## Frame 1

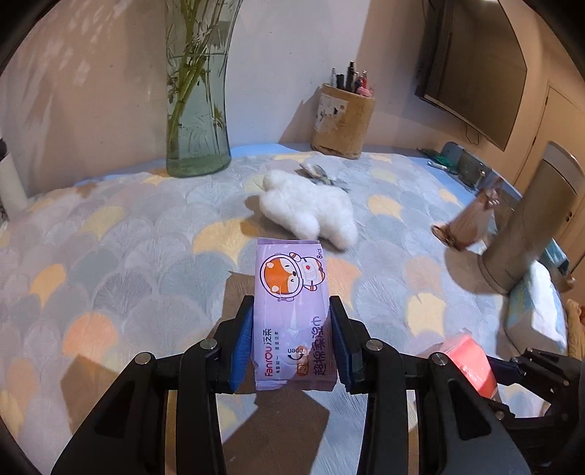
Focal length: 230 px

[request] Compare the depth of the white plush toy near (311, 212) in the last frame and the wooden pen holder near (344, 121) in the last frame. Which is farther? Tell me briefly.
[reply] The wooden pen holder, by depth.
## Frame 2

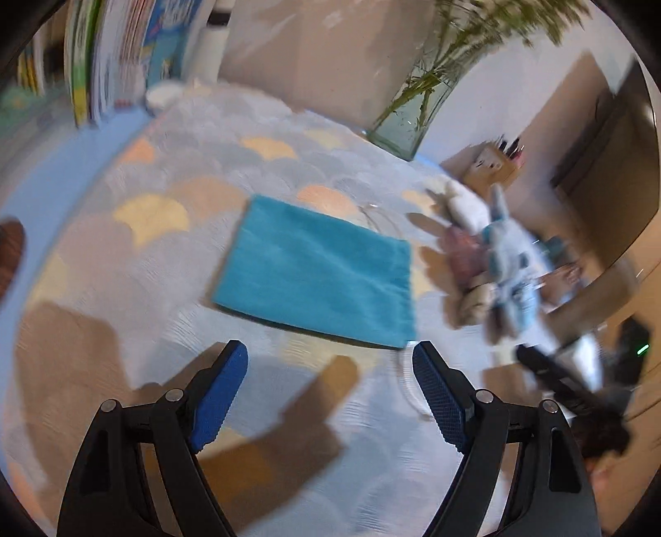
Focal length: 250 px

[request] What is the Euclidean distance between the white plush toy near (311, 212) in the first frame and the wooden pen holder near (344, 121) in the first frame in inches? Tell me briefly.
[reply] Close to 8.6 inches.
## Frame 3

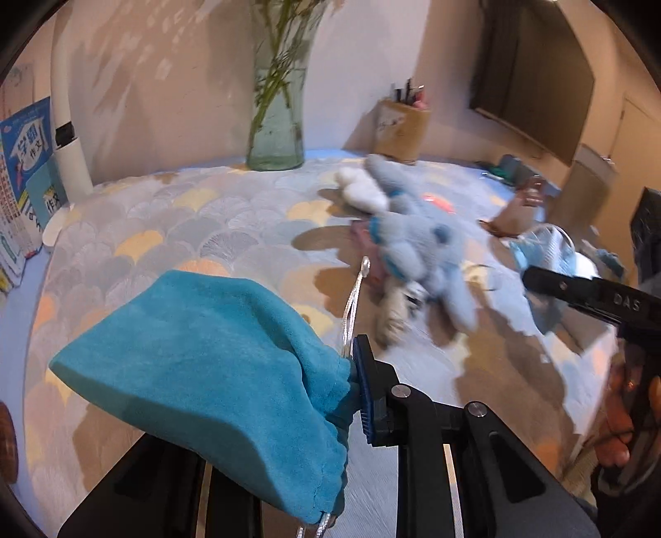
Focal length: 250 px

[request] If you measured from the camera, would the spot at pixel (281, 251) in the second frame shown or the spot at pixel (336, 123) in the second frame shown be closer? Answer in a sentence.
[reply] It looks like the spot at pixel (281, 251) in the second frame shown is nearer.
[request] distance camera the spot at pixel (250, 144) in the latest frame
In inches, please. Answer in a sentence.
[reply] That's 12.8 inches.
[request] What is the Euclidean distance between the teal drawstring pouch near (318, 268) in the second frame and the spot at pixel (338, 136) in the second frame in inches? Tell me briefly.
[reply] Best guess: 9.7 inches.
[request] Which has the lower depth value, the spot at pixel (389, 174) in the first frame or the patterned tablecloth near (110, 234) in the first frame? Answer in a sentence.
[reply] The patterned tablecloth near (110, 234) in the first frame is closer.
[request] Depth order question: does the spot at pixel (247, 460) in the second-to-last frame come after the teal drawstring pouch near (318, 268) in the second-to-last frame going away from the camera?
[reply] No
